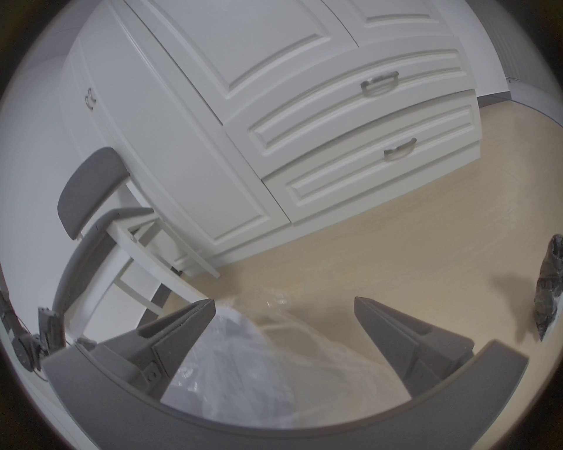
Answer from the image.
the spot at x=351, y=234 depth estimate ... 0.440 meters.
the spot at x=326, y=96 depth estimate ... 0.278 meters.
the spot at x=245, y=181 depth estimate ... 0.441 meters.
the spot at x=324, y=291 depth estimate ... 0.355 meters.
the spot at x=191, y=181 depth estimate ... 0.453 meters.
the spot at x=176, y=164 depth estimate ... 0.418 meters.
